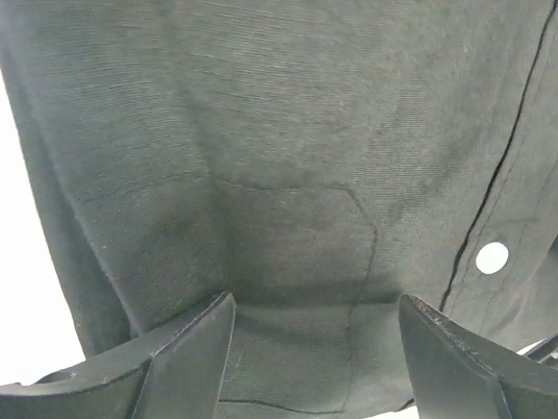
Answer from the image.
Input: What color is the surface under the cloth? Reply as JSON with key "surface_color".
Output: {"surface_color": "white"}
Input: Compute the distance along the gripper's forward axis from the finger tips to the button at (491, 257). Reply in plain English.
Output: 0.03 m in the pointing direction.
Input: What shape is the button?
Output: Round and flat
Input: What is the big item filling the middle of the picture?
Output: It is a dark greenish-grey piece of fabric with stitched seams, likely a garment.
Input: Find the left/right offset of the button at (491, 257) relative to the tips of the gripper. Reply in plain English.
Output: It's 0.08 m right.
